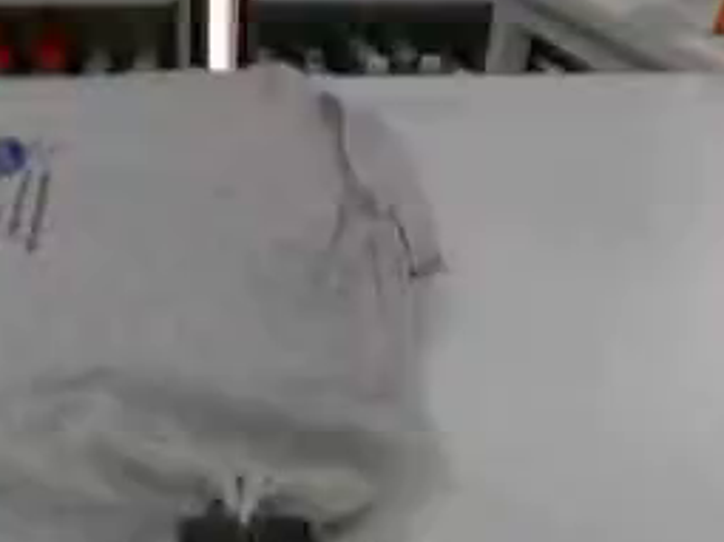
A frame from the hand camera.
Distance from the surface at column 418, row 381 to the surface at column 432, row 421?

2.3 centimetres

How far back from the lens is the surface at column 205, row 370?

32.1 centimetres

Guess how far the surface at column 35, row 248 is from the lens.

39.0 centimetres

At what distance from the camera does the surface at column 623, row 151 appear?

56.6 centimetres

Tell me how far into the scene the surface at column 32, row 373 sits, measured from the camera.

30.9 centimetres

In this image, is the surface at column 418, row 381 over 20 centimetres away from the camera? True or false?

true

